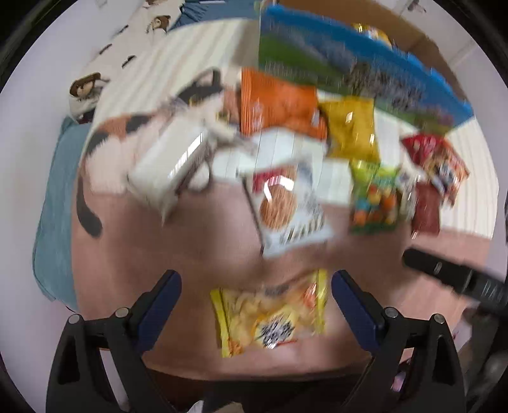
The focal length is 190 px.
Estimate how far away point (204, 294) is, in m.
0.177
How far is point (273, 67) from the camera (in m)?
0.170
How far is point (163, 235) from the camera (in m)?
0.176
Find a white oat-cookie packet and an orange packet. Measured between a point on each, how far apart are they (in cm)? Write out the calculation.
White oat-cookie packet: at (286, 208), depth ≈ 17.8 cm
Orange packet: at (272, 101), depth ≈ 17.2 cm
Gap across the image ≈ 11.0 cm
Depth gap = 17.8 - 17.2 = 0.6 cm
Distance = √(gap across the image² + depth gap²) = √(11.0² + 0.6²) = 11.0 cm
